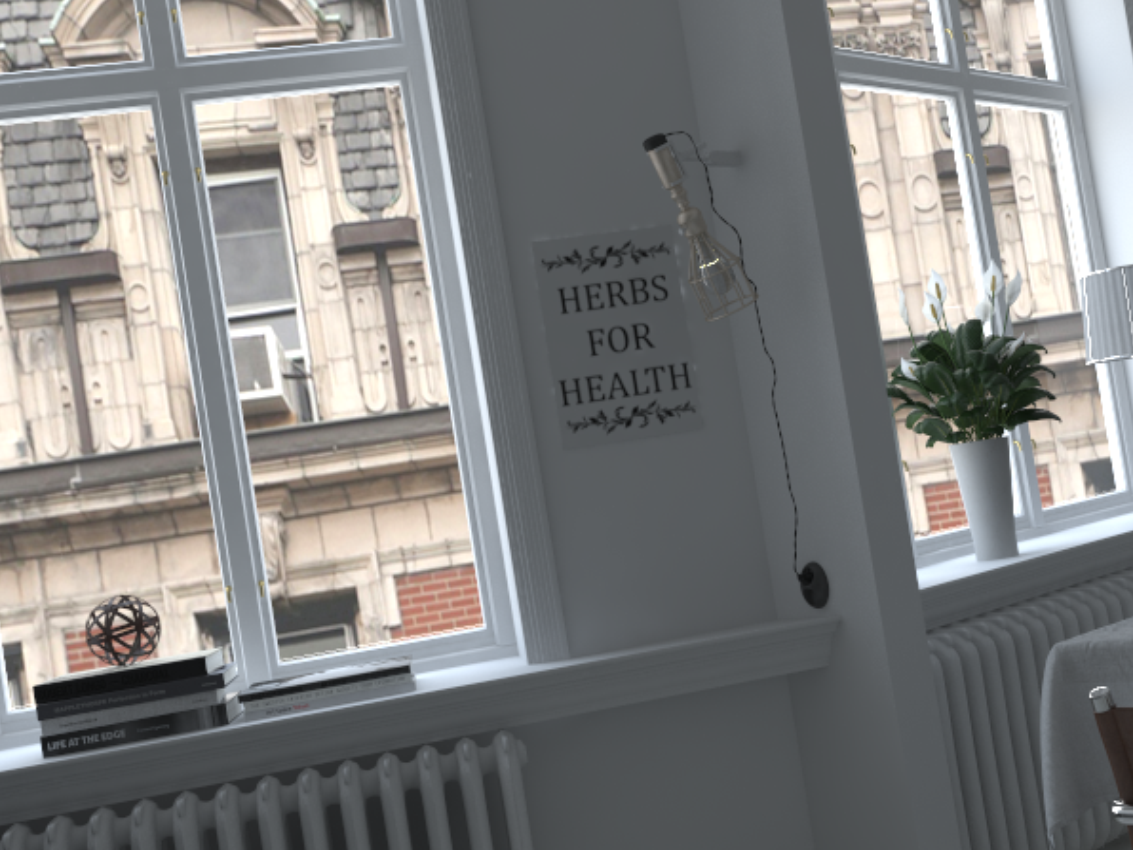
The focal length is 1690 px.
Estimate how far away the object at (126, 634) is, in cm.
350.1
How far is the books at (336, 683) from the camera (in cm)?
356.3
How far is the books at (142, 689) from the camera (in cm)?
347.3
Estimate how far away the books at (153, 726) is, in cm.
346.8
